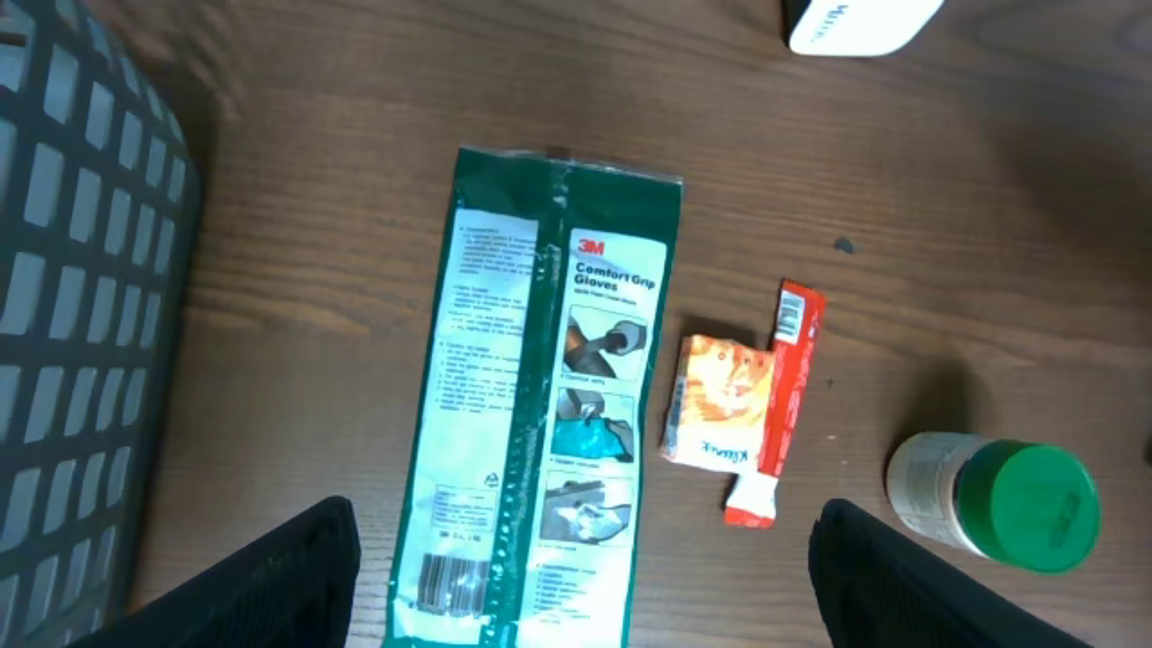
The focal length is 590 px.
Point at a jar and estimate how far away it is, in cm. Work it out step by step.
Pixel: (998, 497)
Edge pixels: (978, 553), (1009, 441)
Span in the image = sqrt((1009 - 978)**2 + (553 - 441)**2) = 116 px
True span ~ 6.2 cm
Depth = focal length * true span / span in the image = 590 * 6.2 / 116 = 31.5 cm
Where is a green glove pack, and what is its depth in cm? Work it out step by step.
Pixel: (513, 566)
Edge pixels: (422, 395), (644, 422)
Span in the image = sqrt((644 - 422)**2 + (422 - 395)**2) = 224 px
True span ~ 12.8 cm
Depth = focal length * true span / span in the image = 590 * 12.8 / 224 = 33.7 cm
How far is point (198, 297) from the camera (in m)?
0.325
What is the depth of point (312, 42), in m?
0.351
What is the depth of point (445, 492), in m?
0.323
